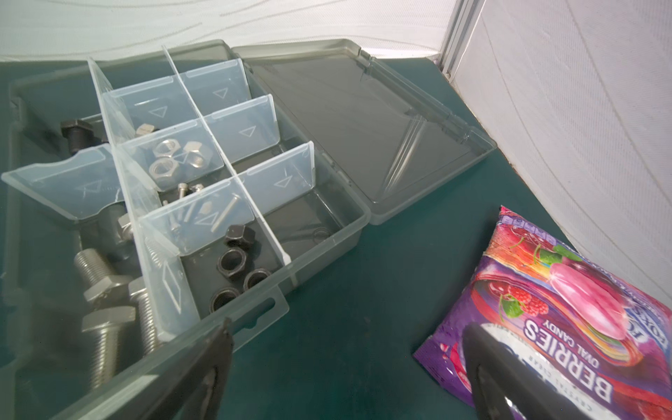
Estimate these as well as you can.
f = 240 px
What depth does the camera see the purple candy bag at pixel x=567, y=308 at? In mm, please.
162 mm
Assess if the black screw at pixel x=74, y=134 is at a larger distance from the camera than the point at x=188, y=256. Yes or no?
yes
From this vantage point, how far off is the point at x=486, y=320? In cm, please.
16.2 cm
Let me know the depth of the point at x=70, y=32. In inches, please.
13.3 in
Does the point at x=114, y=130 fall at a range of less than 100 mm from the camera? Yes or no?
no
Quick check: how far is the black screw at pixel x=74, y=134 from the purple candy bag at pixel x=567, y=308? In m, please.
0.447 m
